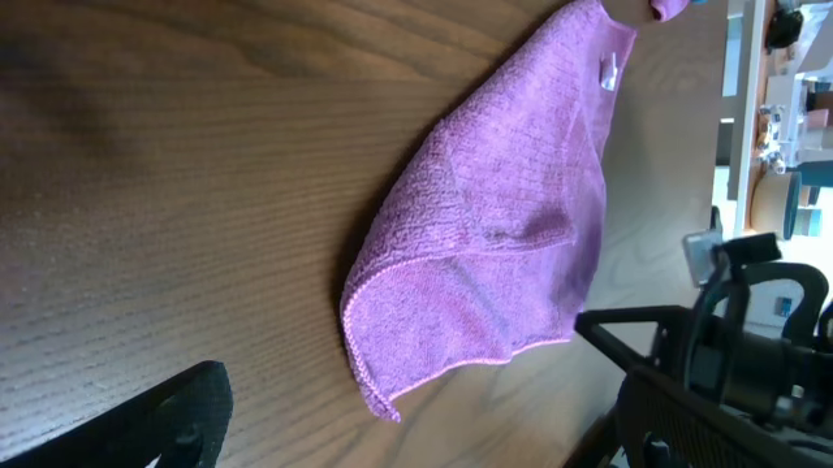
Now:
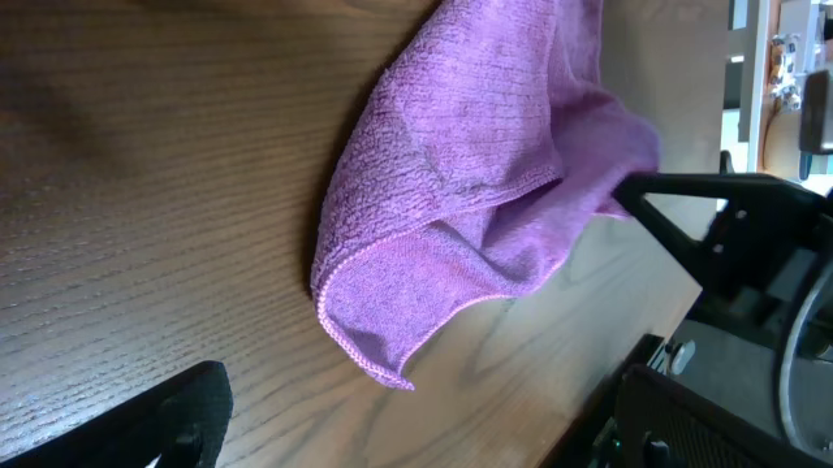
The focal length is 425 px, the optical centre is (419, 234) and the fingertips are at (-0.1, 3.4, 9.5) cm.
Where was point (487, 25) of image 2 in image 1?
[526, 100]
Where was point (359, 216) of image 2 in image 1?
[407, 233]
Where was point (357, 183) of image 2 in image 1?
[408, 205]
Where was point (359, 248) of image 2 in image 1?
[402, 260]
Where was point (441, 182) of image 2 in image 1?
[474, 223]
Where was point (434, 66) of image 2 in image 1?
[480, 125]
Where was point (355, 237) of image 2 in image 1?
[401, 250]
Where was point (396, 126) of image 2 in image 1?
[445, 167]
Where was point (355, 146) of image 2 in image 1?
[410, 176]
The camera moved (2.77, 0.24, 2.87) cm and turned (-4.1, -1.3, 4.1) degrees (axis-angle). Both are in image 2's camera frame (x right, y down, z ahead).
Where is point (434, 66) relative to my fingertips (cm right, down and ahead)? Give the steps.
Match in image 1: (480, 125)
Lens distortion: small
With the camera's turn undone = (480, 125) rotated by (4.1, 1.3, -4.1) degrees = (482, 87)
Disparity in x = 482 - 434 = 48 px
Pixels from centre = 482 - 419 = 63 px
Depth = (focal length * move right - pixels from centre * move ahead) / disparity = (425 * 2.77 - 63 * 2.87) / 48 = (1177.25 - 180.81) / 48 = 996.44 / 48 = 20.8 cm
Right of the camera = (x - centre x) * depth / focal length = (434 - 419) * 20.8 / 425 = 0.7 cm
Down from the camera = (y - centre y) * depth / focal length = (66 - 234) * 20.8 / 425 = -8.2 cm
Offset = (right, down, depth) - fingertips = (0.7, -8.2, 20.8) - (-0.1, 3.4, 9.5) = (0.8, -11.6, 11.3) cm
If I closed now, would that point be between the fingertips? no
